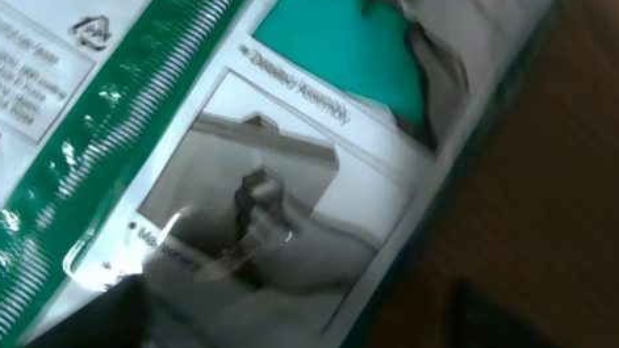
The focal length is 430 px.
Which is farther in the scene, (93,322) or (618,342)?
(618,342)

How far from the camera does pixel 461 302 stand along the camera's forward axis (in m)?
0.083

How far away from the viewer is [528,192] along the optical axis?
0.110 m

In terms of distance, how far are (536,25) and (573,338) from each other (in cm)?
7.9

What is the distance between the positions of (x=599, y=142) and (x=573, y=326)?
47 millimetres

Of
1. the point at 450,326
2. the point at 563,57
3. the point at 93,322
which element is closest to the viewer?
the point at 93,322

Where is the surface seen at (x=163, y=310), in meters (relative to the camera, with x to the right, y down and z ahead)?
(-0.031, 0.029, 0.091)

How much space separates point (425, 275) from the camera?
0.350ft

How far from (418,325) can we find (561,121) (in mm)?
65

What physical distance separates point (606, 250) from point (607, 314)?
0.61 inches

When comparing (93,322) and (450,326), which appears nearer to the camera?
(93,322)

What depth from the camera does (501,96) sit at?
108 mm

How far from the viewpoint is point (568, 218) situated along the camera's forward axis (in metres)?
0.110

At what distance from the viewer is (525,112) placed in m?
0.112

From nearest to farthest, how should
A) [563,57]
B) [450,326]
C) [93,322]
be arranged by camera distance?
1. [93,322]
2. [450,326]
3. [563,57]

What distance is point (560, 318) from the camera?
0.350 ft

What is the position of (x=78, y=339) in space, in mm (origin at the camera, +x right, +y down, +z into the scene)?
(-36, 26, 66)

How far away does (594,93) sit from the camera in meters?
0.114

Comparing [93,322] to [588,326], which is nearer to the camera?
[93,322]

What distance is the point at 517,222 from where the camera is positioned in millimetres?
109

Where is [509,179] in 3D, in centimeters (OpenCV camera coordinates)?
(5.1, 0.1, 11.1)

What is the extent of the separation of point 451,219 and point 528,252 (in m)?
0.021
